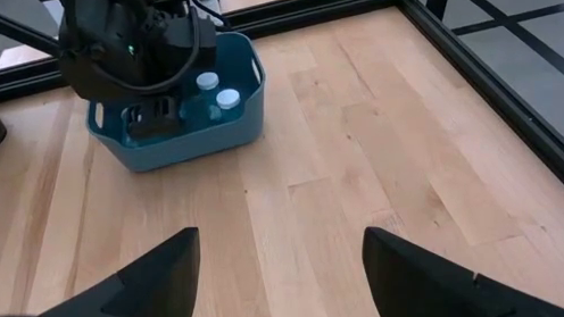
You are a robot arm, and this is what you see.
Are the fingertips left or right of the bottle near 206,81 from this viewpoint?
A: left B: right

B

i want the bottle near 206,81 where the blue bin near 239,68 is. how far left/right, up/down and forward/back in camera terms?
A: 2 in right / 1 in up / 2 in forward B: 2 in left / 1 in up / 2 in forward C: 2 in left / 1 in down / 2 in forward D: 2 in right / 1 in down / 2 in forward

A

